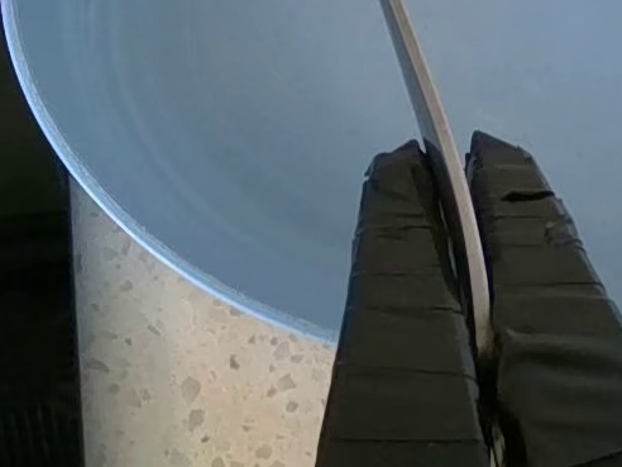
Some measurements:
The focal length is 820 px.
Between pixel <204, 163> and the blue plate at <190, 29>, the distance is 3.8cm.
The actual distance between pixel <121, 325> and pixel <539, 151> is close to 10.6cm.
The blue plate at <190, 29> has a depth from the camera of 20.4cm.
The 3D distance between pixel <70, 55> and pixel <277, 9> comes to 5.6cm.
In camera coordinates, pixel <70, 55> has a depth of 18.4cm.
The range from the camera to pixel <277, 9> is 21.2cm.
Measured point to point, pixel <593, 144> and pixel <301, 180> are 7.4cm apart.
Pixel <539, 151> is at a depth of 20.0cm.
